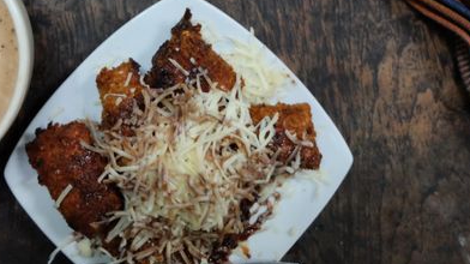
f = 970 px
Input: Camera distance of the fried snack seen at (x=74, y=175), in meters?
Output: Roughly 0.435 meters.
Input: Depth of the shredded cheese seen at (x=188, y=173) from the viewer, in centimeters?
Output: Somewhere near 43.2 centimeters.
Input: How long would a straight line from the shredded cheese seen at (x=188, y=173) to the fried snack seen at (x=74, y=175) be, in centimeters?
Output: roughly 5.1 centimeters
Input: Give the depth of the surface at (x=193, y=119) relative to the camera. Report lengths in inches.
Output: Close to 17.3 inches.
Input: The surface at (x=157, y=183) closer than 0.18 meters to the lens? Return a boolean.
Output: False
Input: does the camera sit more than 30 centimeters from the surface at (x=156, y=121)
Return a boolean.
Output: True
